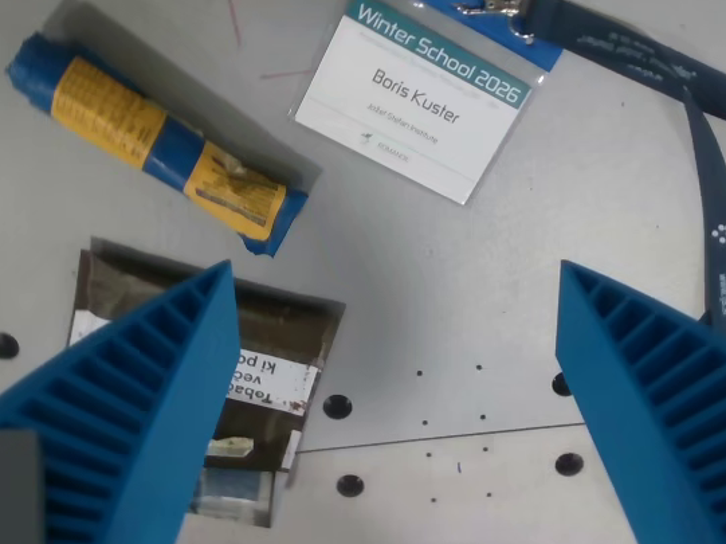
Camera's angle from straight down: 25 deg
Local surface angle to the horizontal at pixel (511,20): 10 deg
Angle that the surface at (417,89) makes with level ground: 0 deg
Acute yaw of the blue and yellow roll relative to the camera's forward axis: 59 deg
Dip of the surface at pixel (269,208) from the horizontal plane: 32 deg
